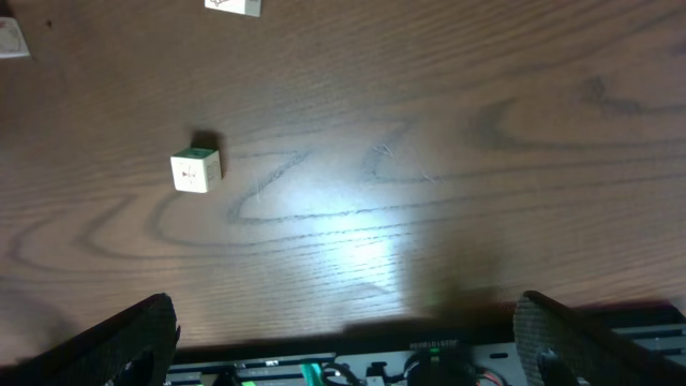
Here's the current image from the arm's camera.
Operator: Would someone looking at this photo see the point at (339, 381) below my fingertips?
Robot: Yes.
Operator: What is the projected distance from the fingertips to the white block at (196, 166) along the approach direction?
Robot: 20 cm.
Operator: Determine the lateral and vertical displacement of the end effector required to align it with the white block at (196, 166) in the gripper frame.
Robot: 12 cm to the left, then 3 cm down.
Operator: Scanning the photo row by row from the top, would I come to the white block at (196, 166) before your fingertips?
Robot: Yes.
